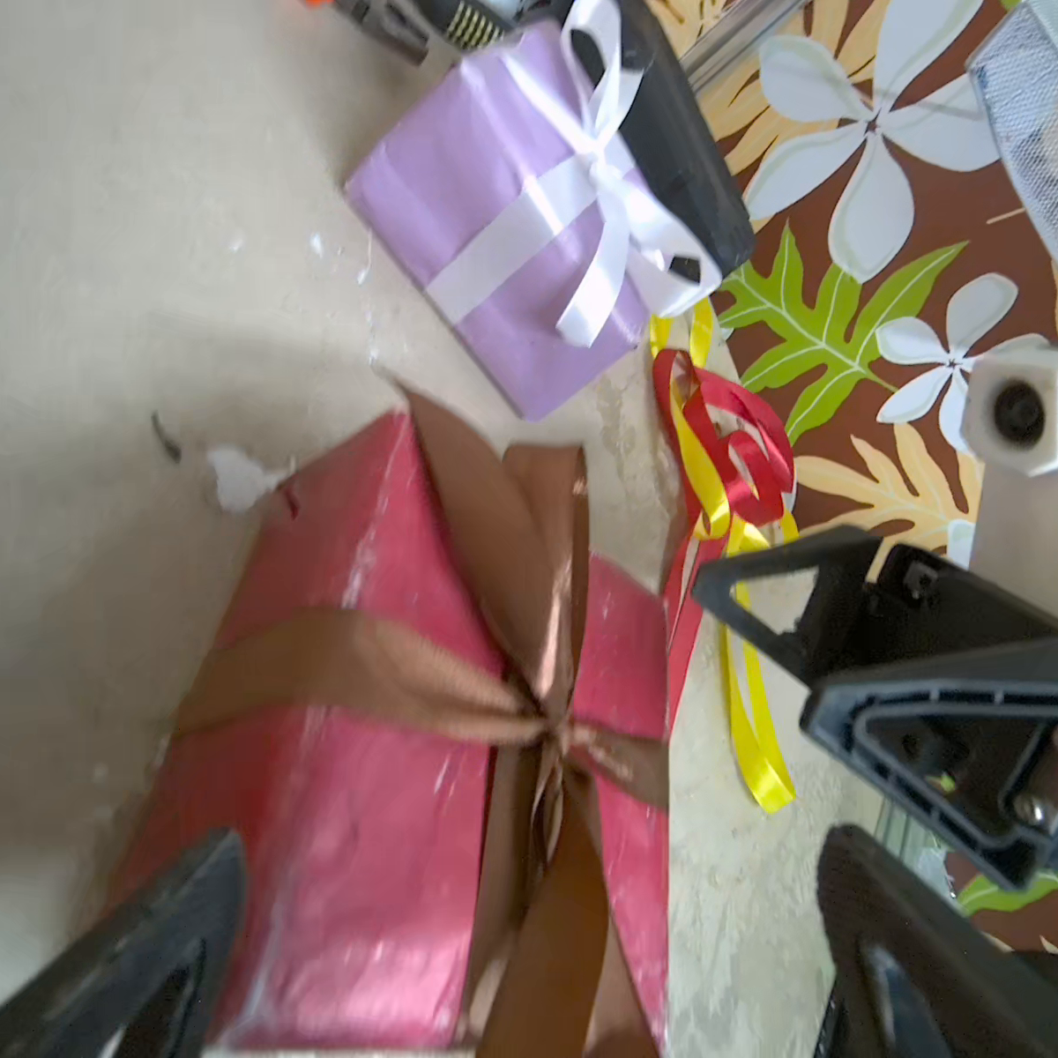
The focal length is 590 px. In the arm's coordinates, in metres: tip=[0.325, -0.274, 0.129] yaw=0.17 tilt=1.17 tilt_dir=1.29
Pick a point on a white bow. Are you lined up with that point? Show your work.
White bow: pixel (643, 240)
Spot straight below the gripper: (401, 863)
Error right in the picture ≈ 0.090 m
Error up in the picture ≈ 0.245 m
Picture right, in the arm's axes = (cos(yaw), sin(yaw)) = (cos(0.17), sin(0.17)) = (0.986, 0.169)
Picture up, in the arm's axes = (-sin(yaw), cos(yaw)) = (-0.169, 0.986)
Move = error right × picture right + error up × picture up = 0.090 × (0.986, 0.169) + 0.245 × (-0.169, 0.986) = (0.047, 0.257) m
New position = tip + move = (0.325, -0.274) + (0.047, 0.257) = (0.372, -0.017) m
Distance to move = √(0.047² + 0.257²) = 0.261 m
Lined up (within 0.02 m)? 0.261 ≥ 0.02, so no
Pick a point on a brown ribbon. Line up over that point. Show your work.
Brown ribbon: pixel (537, 563)
Spot straight below the gripper: (401, 863)
Error right in the picture ≈ 0.026 m
Error up in the picture ≈ 0.067 m
Picture right, in the arm's axes = (cos(yaw), sin(yaw)) = (cos(0.17), sin(0.17)) = (0.986, 0.169)
Picture up, in the arm's axes = (-sin(yaw), cos(yaw)) = (-0.169, 0.986)
Move = error right × picture right + error up × picture up = 0.026 × (0.986, 0.169) + 0.067 × (-0.169, 0.986) = (0.014, 0.070) m
New position = tip + move = (0.325, -0.274) + (0.014, 0.070) = (0.339, -0.204) m
Distance to move = √(0.014² + 0.070²) = 0.071 m
Lined up before the move (within 0.02 m)? 0.071 ≥ 0.02, so no
